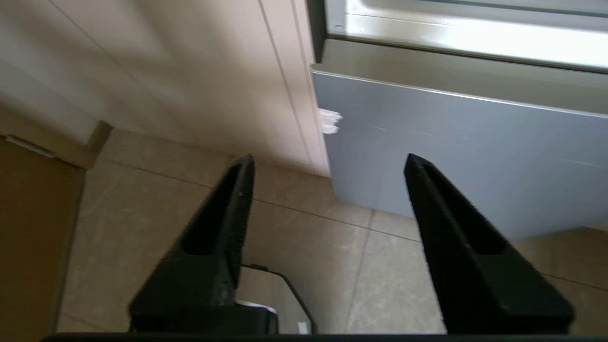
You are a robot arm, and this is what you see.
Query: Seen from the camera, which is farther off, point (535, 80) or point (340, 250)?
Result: point (340, 250)
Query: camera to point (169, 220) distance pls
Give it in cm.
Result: 125.4
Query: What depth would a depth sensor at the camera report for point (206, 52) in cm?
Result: 61.2
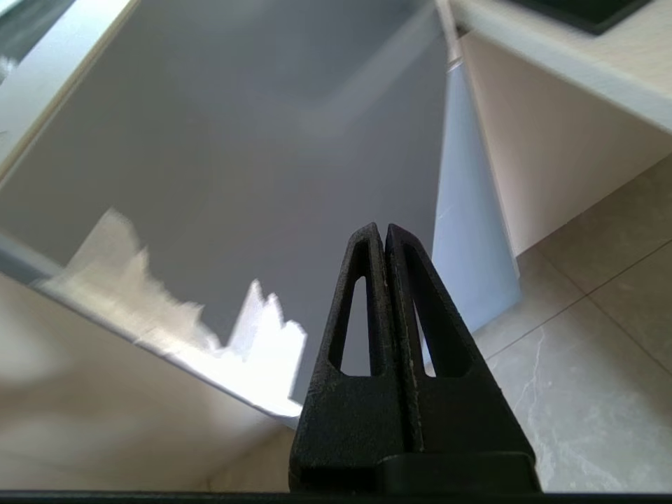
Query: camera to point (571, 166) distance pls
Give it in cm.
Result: 109.7
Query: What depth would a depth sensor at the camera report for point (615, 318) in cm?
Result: 114.5
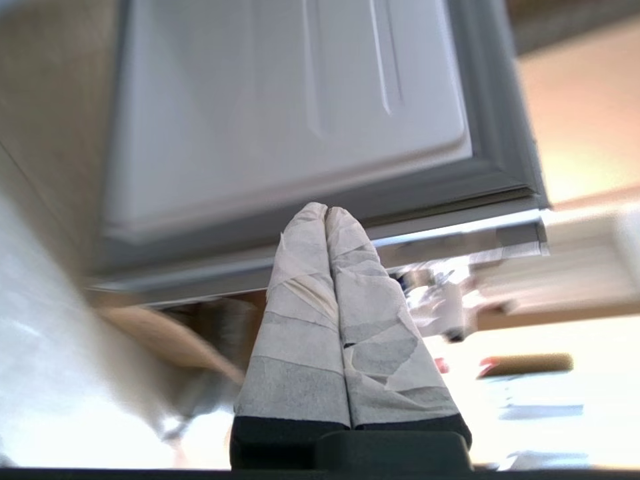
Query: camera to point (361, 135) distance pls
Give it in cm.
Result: 53.7
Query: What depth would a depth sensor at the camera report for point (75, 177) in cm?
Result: 80.9
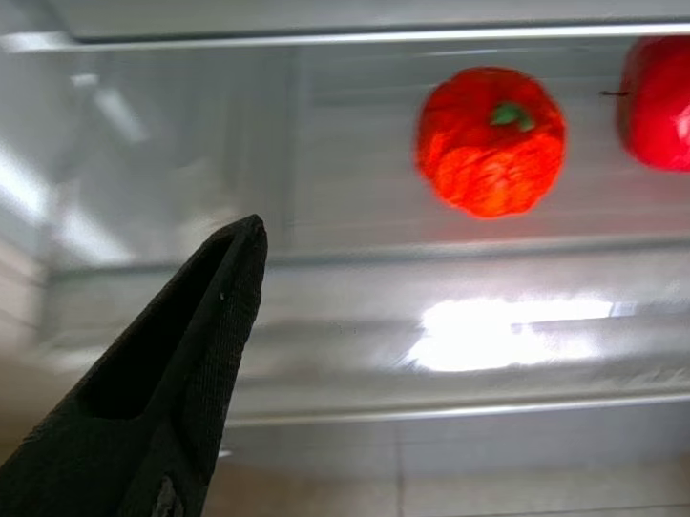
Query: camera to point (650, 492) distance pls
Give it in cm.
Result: 104.2
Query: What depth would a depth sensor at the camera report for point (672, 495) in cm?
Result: 103.6
